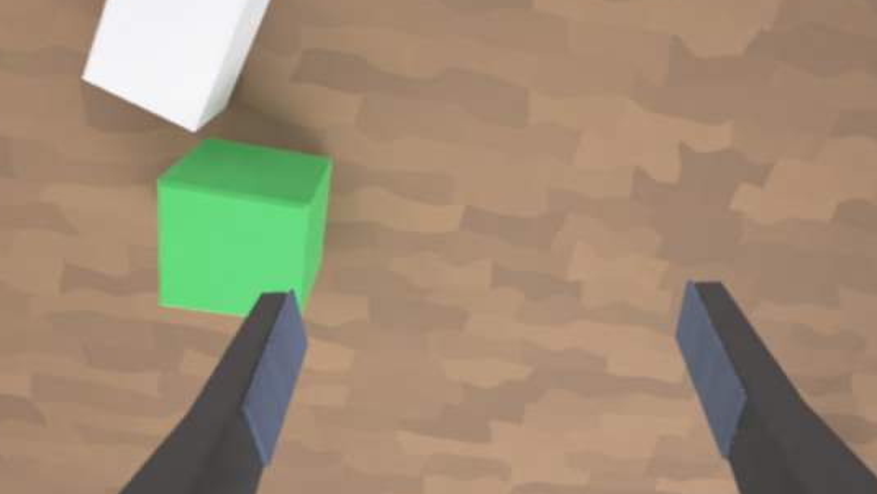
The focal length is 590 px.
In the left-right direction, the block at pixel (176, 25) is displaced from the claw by eight centimetres left.
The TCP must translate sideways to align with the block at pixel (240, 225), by seven centimetres left.
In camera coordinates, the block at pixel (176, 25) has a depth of sixteen centimetres.
